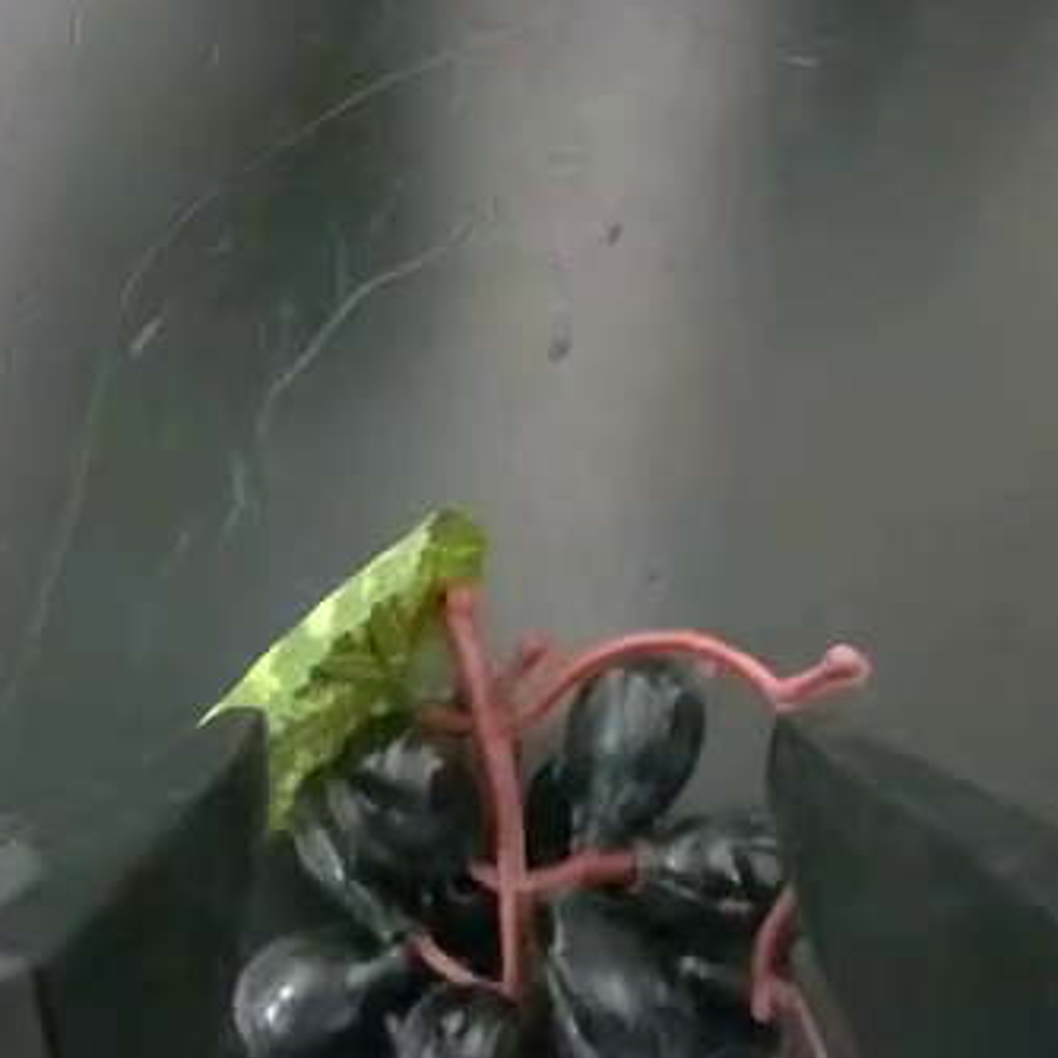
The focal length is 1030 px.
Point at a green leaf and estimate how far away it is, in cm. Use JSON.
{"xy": [346, 669], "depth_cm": 13.1}
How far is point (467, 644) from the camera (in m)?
0.138
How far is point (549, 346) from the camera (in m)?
0.180
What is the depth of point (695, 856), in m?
0.127
